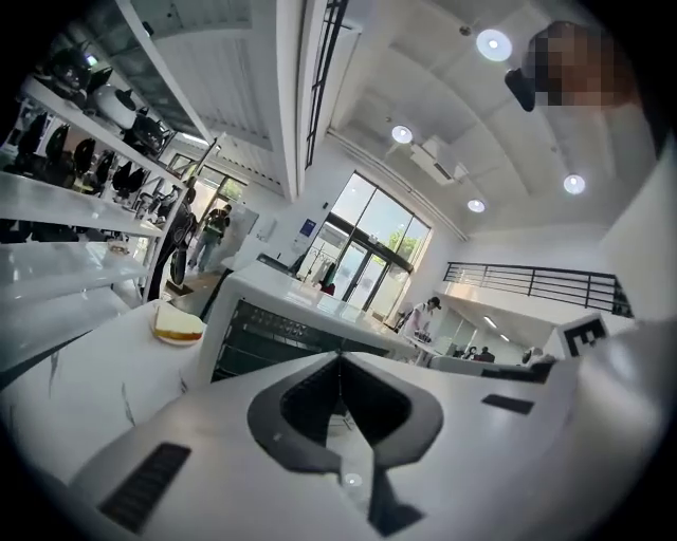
<question>If you stretched a string from the spot at (402, 224) straight to the spot at (293, 249), how long would it be (metres)?</question>
<answer>The spot at (402, 224) and the spot at (293, 249) are 3.62 meters apart.</answer>
<question>Between the spot at (368, 148) and the spot at (380, 311), how far is it (metres)?</question>
<answer>The Euclidean distance from the spot at (380, 311) to the spot at (368, 148) measures 5.12 meters.</answer>
<question>What's the camera depth reading for the spot at (293, 249) (metres)?</question>
<answer>The camera sees the spot at (293, 249) at a depth of 4.21 meters.</answer>
<question>Could you estimate how far the spot at (380, 311) is from the camera (metres)?</question>
<answer>The camera is separated from the spot at (380, 311) by 5.10 meters.</answer>
<question>The spot at (341, 219) and the spot at (267, 201): which of them is farther from the lens?</question>
<answer>In terms of distance to the camera, between the spot at (341, 219) and the spot at (267, 201) the larger belongs to the spot at (341, 219).</answer>
<question>how much deeper in the frame is the spot at (402, 224) than the spot at (368, 148)
I need it in metres.</question>
<answer>From the camera, the spot at (402, 224) is more distant than the spot at (368, 148) by 1.03 meters.</answer>
<question>I need to know if the spot at (353, 174) is closer than 2 meters to the camera.</question>
<answer>No.</answer>
